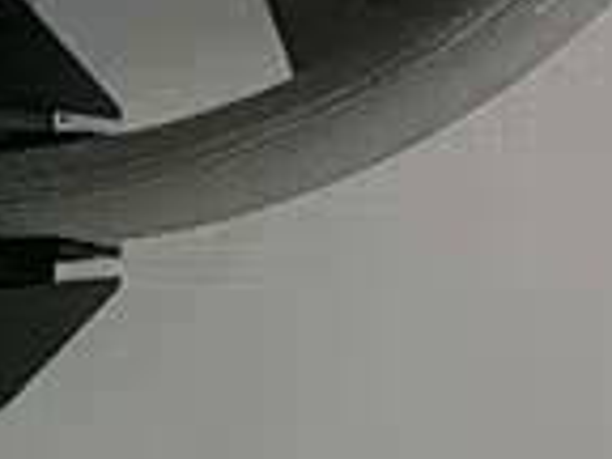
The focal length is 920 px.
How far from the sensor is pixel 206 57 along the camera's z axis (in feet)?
1.273

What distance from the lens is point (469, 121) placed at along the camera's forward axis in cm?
37.0

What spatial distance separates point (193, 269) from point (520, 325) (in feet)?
0.445

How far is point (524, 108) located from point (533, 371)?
108 millimetres

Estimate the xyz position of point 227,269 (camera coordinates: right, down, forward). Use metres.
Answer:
(-0.030, 0.016, 0.389)

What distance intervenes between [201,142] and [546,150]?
26.2 cm

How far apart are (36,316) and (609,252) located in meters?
0.273

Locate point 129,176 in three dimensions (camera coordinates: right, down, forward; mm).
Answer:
(-23, -7, 129)

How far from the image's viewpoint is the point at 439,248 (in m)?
0.373

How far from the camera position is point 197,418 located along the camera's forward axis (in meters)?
0.393

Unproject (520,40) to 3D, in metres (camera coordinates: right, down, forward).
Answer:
(0.030, -0.026, 0.124)

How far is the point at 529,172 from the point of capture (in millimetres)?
365

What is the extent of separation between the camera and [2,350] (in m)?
0.133

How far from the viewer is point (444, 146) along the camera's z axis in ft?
1.221

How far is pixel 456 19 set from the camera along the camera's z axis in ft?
0.393

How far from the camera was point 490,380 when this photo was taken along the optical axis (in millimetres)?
370
